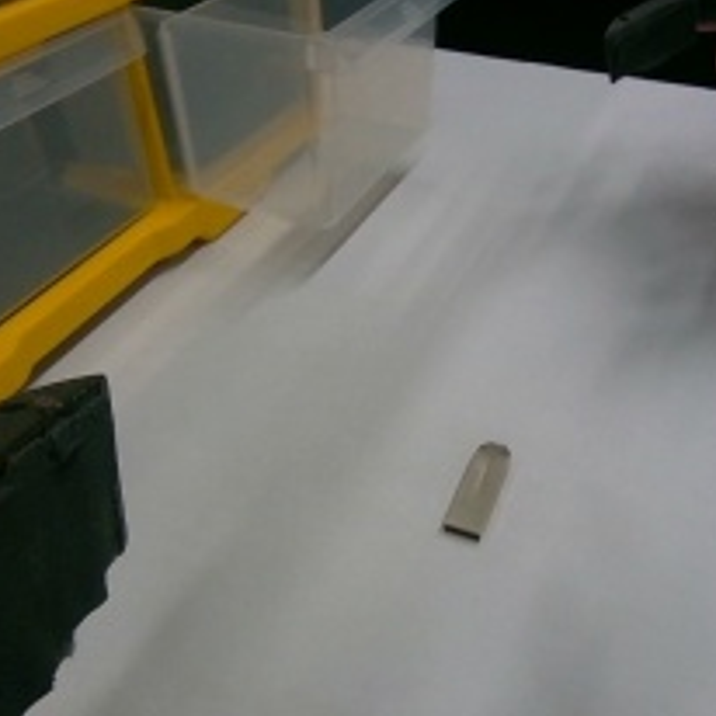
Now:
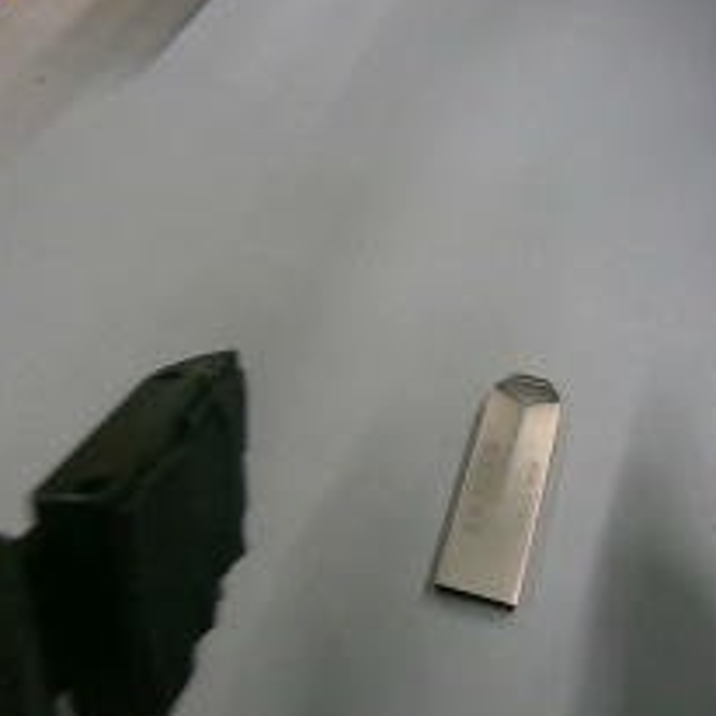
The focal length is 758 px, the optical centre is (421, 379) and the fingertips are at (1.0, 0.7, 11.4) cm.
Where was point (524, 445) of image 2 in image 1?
[490, 471]
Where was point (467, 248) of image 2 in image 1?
[471, 385]
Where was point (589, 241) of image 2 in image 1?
[534, 386]
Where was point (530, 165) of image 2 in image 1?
[508, 346]
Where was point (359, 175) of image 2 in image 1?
[419, 346]
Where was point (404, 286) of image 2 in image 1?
[438, 400]
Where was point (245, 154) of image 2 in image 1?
[358, 331]
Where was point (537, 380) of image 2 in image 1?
[500, 446]
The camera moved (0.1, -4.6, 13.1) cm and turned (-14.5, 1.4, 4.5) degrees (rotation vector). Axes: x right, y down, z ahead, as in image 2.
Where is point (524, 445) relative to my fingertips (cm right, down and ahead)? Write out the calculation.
Same point in image 1: (490, 471)
Lens distortion: small
With the camera's turn undone = (490, 471) rotated by (14.5, -1.4, -4.5) degrees = (471, 273)
Parallax in y = 273 - 445 = -172 px
Pixels from centre = 273 - 379 = -106 px
Depth = (focal length × move down - pixels from centre × move ahead) / parallax = (758 × (-4.6) - (-106) × 13.1) / (-172) = (-3486.8 - (-1388.6)) / (-172) = -2098.2 / (-172) = 12.2 cm
Right of the camera = (x - centre x) × depth / focal length = (524 - 421) × 12.2 / 758 = 1.7 cm
Down from the camera = (y - centre y) × depth / focal length = (445 - 379) × 12.2 / 758 = 1.1 cm
From the fingertips = (right, down, depth) - fingertips = (1.7, 1.1, 12.2) - (1.0, 0.7, 11.4) = (0.7, 0.4, 0.8) cm
Between the fingers? maybe
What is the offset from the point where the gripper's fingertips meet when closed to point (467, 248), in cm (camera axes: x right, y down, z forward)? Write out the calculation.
Same point in image 1: (471, 385)
Lens distortion: small
With the camera's turn undone = (471, 385) rotated by (14.5, -1.4, -4.5) degrees = (446, 186)
Parallax in y = 186 - 248 = -62 px
Pixels from centre = 186 - 379 = -193 px
Depth = (focal length × move down - pixels from centre × move ahead) / parallax = (758 × (-4.6) - (-193) × 13.1) / (-62) = (-3486.8 - (-2528.3)) / (-62) = -958.5 / (-62) = 15.5 cm
Right of the camera = (x - centre x) × depth / focal length = (467 - 421) × 15.5 / 758 = 0.9 cm
Down from the camera = (y - centre y) × depth / focal length = (248 - 379) × 15.5 / 758 = -2.7 cm
From the fingertips = (right, down, depth) - fingertips = (0.9, -2.7, 15.5) - (1.0, 0.7, 11.4) = (-0.1, -3.4, 4.1) cm
Between the fingers? no
